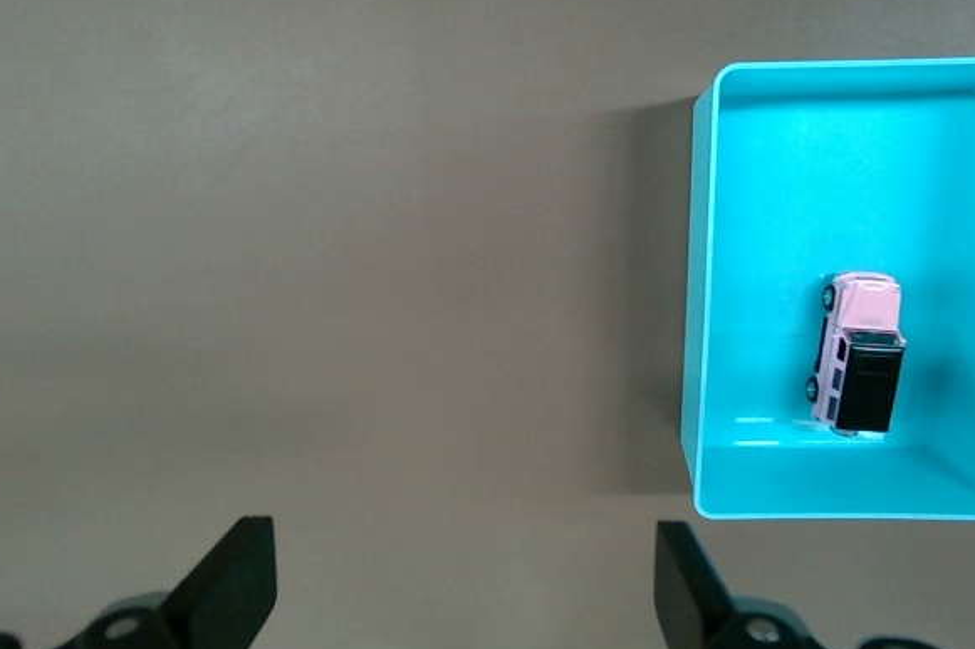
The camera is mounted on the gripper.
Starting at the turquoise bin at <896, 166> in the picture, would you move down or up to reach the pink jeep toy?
Down
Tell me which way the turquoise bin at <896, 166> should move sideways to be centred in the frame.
Left
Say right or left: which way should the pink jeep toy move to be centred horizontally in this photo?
Left
